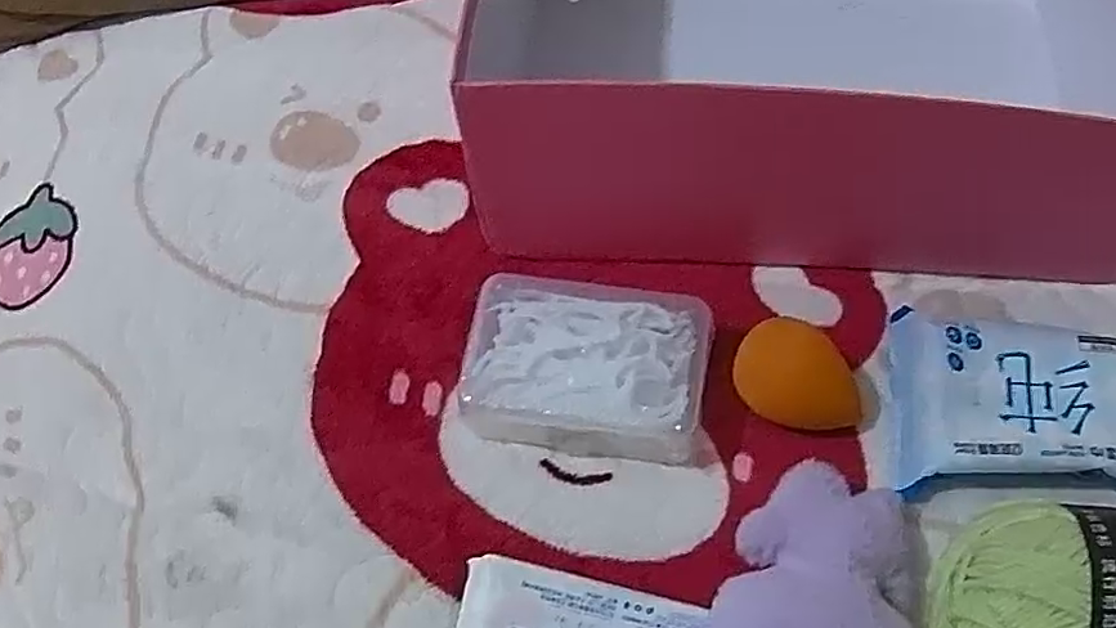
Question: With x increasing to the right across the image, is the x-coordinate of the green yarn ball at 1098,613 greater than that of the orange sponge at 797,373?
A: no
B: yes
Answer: B: yes

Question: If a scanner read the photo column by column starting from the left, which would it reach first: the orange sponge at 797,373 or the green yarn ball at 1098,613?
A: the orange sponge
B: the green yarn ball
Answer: A: the orange sponge

